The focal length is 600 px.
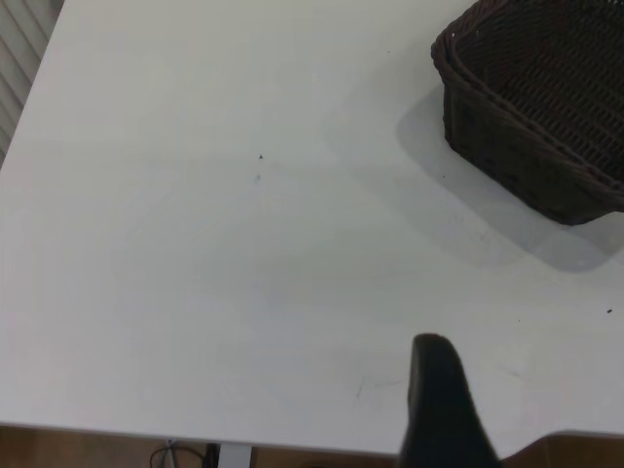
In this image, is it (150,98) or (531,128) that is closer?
(531,128)

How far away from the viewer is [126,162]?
0.50 metres

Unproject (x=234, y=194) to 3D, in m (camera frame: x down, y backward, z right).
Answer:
(-0.038, -0.487, -0.069)

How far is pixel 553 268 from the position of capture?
459 mm

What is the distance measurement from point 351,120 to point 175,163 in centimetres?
15.5

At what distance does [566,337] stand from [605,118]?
198 millimetres

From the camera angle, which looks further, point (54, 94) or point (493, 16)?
point (54, 94)

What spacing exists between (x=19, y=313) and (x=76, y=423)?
0.316 feet

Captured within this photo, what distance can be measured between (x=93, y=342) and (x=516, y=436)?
0.989ft

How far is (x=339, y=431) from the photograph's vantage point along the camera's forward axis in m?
0.41

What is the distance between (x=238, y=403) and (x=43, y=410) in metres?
0.13

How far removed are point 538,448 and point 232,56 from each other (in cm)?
41.1

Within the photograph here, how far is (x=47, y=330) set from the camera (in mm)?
436

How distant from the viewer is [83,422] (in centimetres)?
40.8

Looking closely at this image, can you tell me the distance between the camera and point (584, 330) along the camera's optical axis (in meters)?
0.44

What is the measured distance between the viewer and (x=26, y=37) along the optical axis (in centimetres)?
69.2

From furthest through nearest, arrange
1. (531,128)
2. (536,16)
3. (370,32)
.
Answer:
(370,32)
(536,16)
(531,128)

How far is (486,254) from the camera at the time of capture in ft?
1.52

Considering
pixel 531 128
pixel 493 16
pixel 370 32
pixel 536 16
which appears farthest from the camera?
pixel 370 32

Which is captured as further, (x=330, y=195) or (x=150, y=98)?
(x=150, y=98)

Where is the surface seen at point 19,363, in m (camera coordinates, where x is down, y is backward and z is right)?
(0.086, -0.426, -0.211)

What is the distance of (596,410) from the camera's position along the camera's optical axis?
16.23 inches

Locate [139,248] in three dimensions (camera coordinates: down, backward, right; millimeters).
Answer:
(5, -465, -139)
